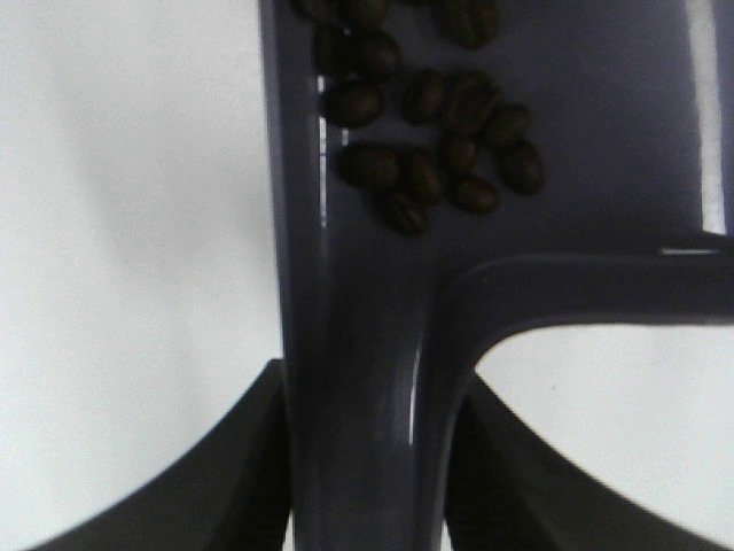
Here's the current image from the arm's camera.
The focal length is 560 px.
**Along the viewing direction, how far away is point x=18, y=175? Measure in mm. Leave out the unit.**
159

**Say the depth of point x=100, y=60. Measure in mm. Leave out the unit.**
147

**how far point x=466, y=437 from point x=552, y=411
Measure in mm. Leave out the unit.**
114

